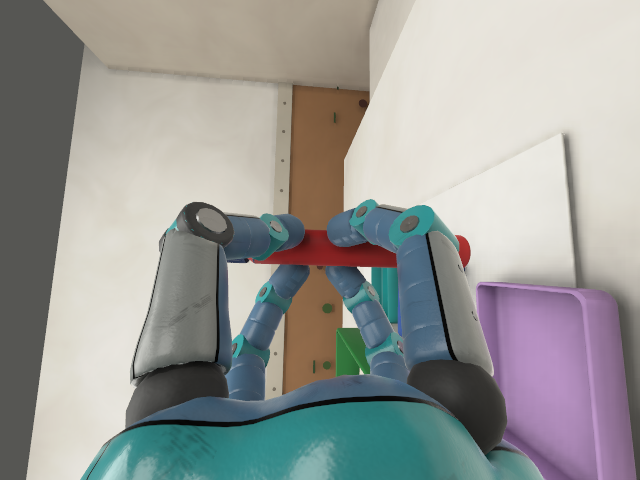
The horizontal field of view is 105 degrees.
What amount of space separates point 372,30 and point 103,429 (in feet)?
7.864

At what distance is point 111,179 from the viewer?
1.404 meters

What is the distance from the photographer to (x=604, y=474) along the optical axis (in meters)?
0.134

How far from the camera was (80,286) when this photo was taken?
133.1cm

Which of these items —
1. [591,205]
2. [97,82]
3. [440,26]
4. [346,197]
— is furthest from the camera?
[97,82]

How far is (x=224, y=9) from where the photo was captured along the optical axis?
1114mm

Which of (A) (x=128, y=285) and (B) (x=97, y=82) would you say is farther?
(B) (x=97, y=82)

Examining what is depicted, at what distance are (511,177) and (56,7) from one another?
1.929 m

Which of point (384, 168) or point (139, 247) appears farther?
point (139, 247)

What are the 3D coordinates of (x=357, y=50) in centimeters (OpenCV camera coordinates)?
(20.1, -101.6, 131.2)

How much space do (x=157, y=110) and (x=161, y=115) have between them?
3.9 cm

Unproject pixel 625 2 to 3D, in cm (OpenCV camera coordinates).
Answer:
(19.1, -14.9, 15.3)

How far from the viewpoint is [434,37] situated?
37.6 centimetres

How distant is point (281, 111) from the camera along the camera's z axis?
152.8 cm

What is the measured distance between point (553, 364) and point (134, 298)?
1.688 metres

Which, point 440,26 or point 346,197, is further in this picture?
point 346,197

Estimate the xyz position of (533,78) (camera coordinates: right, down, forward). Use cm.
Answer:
(18.6, -14.1, 21.3)

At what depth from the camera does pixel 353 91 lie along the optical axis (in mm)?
1605

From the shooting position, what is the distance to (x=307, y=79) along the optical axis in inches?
59.95

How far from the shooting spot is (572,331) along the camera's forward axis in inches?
6.63

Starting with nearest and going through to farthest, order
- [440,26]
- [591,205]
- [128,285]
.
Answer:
1. [591,205]
2. [440,26]
3. [128,285]

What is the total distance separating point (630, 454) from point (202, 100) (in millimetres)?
1903

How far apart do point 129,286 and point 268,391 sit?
3.160ft
